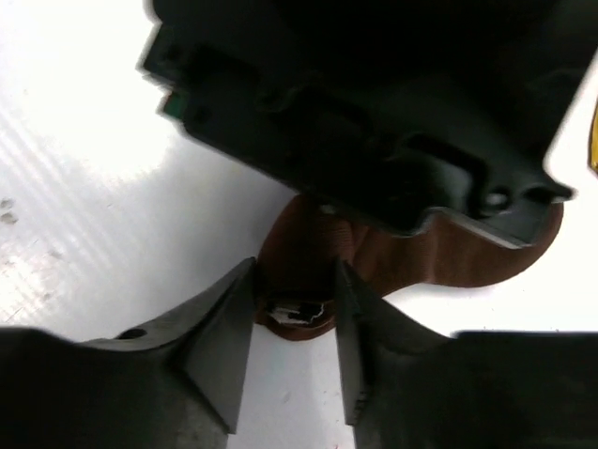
> Quick sanity check: the spot at pixel (x=521, y=327) more than 0.1 m out from the camera?
Yes.
> What is the distance between the camera and the spot at pixel (x=318, y=83), in metres?
Close to 0.062 m.
> How far does the camera sit from the spot at pixel (x=161, y=206), in metres?
Depth: 0.152 m.
> Where along the depth axis is the spot at pixel (x=224, y=163), counting from the camera, in metres?
Somewhere near 0.165 m.
